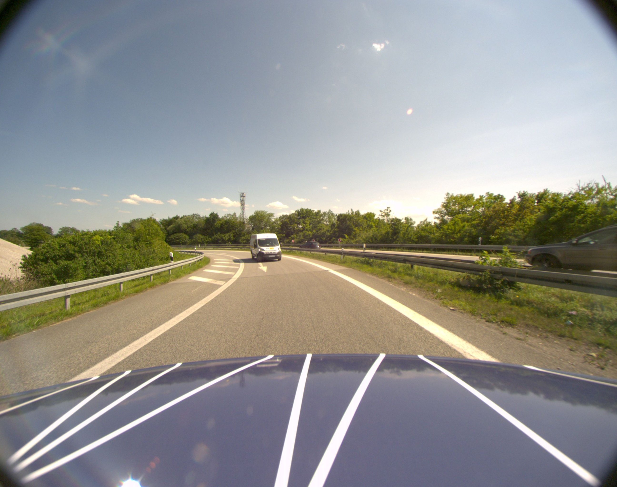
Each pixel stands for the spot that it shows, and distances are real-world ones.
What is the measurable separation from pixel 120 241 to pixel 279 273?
51.4 ft

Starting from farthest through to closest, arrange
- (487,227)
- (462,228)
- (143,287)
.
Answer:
(462,228)
(487,227)
(143,287)

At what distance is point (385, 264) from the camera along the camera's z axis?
1181 centimetres

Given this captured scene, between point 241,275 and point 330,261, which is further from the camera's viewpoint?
point 330,261

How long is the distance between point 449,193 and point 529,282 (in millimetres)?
26715

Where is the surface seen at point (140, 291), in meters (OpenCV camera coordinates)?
(-6.49, 1.74, 8.30)

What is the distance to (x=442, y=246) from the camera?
19.3 metres

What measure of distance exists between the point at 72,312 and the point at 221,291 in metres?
3.79

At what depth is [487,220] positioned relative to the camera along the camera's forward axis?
62.3 feet

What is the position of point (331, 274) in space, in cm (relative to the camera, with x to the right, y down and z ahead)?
(110, 142, 1078)

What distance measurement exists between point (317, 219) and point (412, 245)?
38312mm

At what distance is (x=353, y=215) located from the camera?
42.0 m

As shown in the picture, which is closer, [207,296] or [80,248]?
[207,296]

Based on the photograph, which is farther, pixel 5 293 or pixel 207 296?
pixel 5 293

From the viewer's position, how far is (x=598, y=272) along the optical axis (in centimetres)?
674

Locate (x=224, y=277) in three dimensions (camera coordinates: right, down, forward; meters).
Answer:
(-4.50, 1.66, 11.45)

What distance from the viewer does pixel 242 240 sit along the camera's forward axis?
6470cm

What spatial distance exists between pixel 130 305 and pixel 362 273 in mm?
8875

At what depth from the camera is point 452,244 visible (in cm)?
2057

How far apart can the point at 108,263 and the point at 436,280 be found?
17.5 metres

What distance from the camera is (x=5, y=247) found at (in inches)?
891

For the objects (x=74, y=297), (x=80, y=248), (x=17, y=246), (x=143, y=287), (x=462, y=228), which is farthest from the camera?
(x=17, y=246)

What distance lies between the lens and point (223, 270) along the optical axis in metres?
14.6
